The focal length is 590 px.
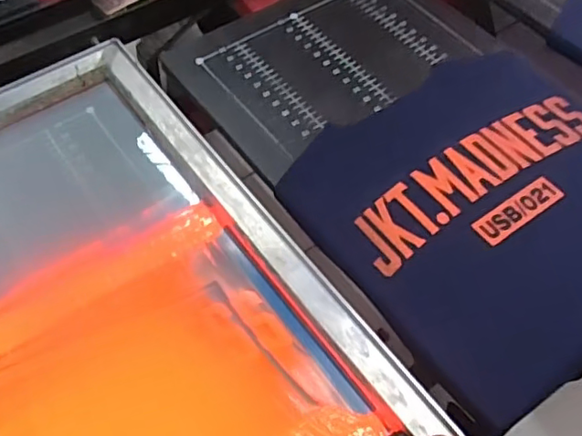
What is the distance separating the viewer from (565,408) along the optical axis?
1.41 m

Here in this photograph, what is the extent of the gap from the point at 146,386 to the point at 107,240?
0.17 metres

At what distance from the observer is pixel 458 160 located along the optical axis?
27.87 inches

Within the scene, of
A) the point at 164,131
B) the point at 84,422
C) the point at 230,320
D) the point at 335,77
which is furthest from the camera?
the point at 335,77

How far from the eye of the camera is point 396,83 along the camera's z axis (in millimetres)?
768

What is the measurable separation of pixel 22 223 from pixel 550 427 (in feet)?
4.26

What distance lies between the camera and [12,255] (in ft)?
1.97

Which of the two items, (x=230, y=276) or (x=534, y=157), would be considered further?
(x=534, y=157)

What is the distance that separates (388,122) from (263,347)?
0.33 m

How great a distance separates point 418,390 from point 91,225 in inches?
14.73

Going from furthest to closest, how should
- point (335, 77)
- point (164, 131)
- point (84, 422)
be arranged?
point (335, 77) → point (164, 131) → point (84, 422)

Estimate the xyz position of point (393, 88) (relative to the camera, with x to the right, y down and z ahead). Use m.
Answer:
(0.127, -0.164, 0.763)

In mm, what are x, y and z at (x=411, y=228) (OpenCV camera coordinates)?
(130, 12, 660)

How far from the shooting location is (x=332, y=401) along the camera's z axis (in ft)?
1.78

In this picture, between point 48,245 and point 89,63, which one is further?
point 89,63

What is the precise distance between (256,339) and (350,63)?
1.314 feet

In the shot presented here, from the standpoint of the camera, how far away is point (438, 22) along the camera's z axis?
0.83 m

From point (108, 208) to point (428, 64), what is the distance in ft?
1.49

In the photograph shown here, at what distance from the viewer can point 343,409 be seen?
53.8cm

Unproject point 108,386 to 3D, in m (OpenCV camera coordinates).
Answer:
(-0.171, 0.157, 0.535)

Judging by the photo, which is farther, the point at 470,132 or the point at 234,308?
the point at 470,132

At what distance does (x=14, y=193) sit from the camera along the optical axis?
2.098 ft

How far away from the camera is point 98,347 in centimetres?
55.3
